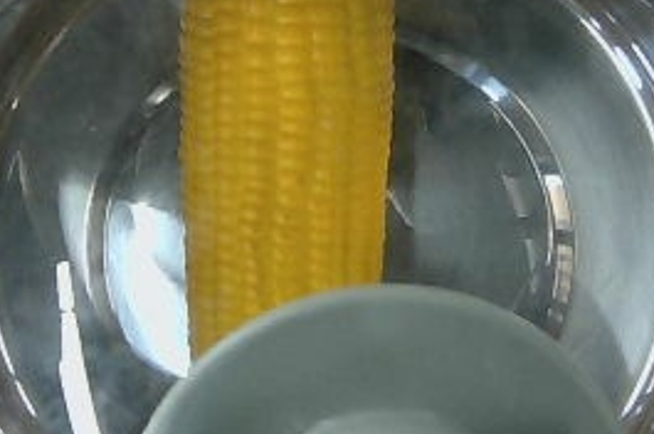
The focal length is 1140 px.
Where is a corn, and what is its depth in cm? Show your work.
Position in the image: (287, 23)
Edges: (183, 138), (388, 138)
Apparent size = 388 - 183 = 205 px
True size ≈ 4.8 cm
Distance from the camera = focal length × true size / apparent size = 1140 × 4.8 / 205 = 26.7 cm
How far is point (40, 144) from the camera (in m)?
0.279
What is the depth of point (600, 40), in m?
0.287
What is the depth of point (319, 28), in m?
0.256
